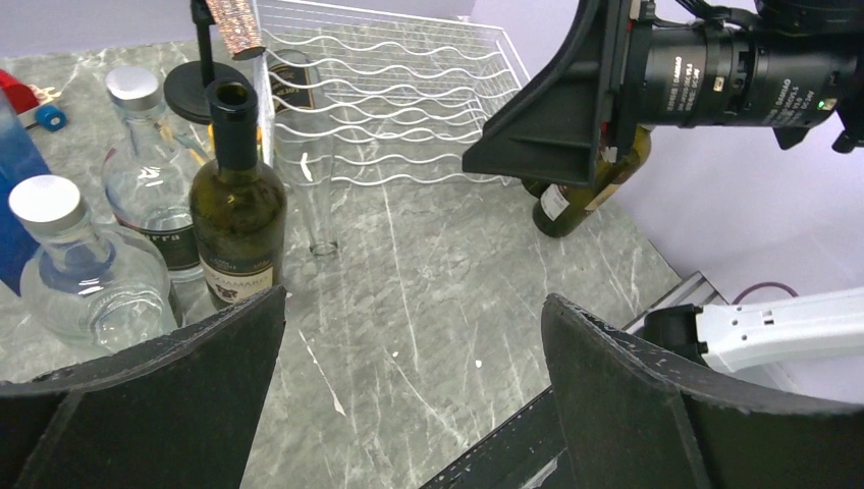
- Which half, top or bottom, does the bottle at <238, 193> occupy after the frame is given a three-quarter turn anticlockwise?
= top
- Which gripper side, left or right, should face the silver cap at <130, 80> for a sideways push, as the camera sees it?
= left
